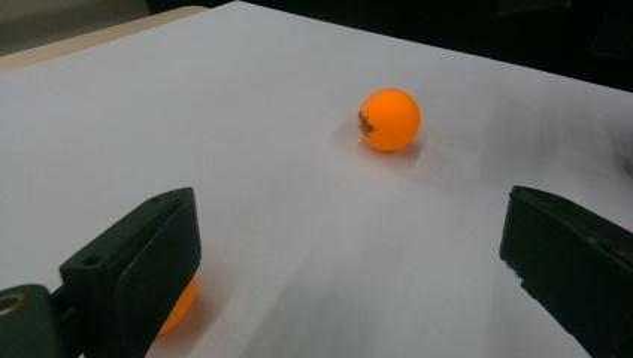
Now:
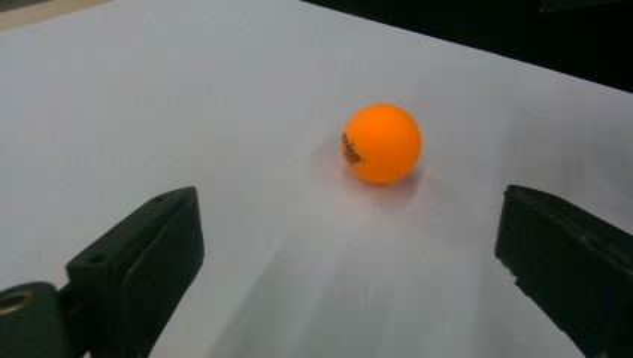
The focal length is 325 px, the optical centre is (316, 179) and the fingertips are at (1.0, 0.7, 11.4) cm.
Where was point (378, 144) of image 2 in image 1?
[387, 117]
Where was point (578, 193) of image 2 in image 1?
[551, 158]
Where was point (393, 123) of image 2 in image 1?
[398, 101]
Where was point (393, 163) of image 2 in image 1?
[399, 132]
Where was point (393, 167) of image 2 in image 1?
[399, 136]
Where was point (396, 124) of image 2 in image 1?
[401, 102]
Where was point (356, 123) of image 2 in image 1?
[369, 101]
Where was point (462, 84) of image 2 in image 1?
[457, 81]
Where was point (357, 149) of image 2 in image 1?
[370, 121]
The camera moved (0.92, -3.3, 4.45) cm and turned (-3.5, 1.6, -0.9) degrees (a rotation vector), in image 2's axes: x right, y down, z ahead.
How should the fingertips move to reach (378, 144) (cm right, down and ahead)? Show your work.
Match in image 1: (387, 117)
Lens distortion: small
With the camera's turn undone = (387, 117) rotated by (3.5, -1.6, 0.9) degrees = (380, 98)
Parallax in y = 98 - 144 = -46 px
Pixels from centre = 98 - 179 = -81 px
Depth = (focal length * move down - pixels from centre * move ahead) / parallax = (325 * (-3.3) - (-81) * 4.45) / (-46) = (-1072.5 - (-360.45)) / (-46) = -712.05 / (-46) = 15.5 cm
Right of the camera = (x - centre x) * depth / focal length = (378 - 316) * 15.5 / 325 = 3.0 cm
Down from the camera = (y - centre y) * depth / focal length = (144 - 179) * 15.5 / 325 = -1.7 cm
From the fingertips = (right, down, depth) - fingertips = (3.0, -1.7, 15.5) - (1.0, 0.7, 11.4) = (2.0, -2.4, 4.1) cm
Between the fingers? no
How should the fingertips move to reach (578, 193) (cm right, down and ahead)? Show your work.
Match in image 1: (551, 158)
Lens distortion: small
With the camera's turn undone = (551, 158) rotated by (3.5, -1.6, 0.9) degrees = (539, 142)
Parallax in y = 142 - 193 = -51 px
Pixels from centre = 142 - 179 = -37 px
Depth = (focal length * move down - pixels from centre * move ahead) / parallax = (325 * (-3.3) - (-37) * 4.45) / (-51) = (-1072.5 - (-164.65)) / (-51) = -907.85 / (-51) = 17.8 cm
Right of the camera = (x - centre x) * depth / focal length = (578 - 316) * 17.8 / 325 = 14.3 cm
Down from the camera = (y - centre y) * depth / focal length = (193 - 179) * 17.8 / 325 = 0.8 cm
From the fingertips = (right, down, depth) - fingertips = (14.3, 0.8, 17.8) - (1.0, 0.7, 11.4) = (13.3, 0.1, 6.4) cm
Between the fingers? no
